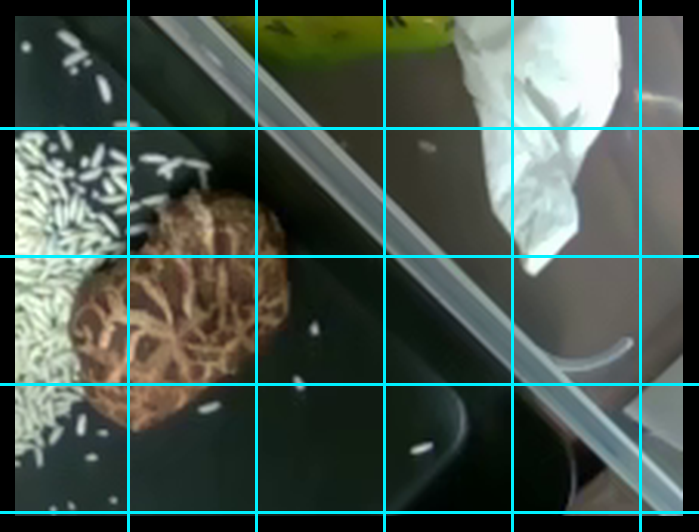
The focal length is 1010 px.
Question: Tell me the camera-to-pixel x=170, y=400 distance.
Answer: 241 mm

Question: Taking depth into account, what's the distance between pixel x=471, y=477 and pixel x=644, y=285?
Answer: 74 mm

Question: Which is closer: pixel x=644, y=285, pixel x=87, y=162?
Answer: Pixel x=87, y=162

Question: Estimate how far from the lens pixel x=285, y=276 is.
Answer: 249 mm

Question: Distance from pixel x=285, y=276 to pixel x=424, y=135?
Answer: 55 mm

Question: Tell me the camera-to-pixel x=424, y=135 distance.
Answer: 272 mm

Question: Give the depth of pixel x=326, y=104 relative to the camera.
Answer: 260 mm

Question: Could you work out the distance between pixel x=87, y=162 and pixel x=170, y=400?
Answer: 61 mm

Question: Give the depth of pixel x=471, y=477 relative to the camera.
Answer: 298 mm

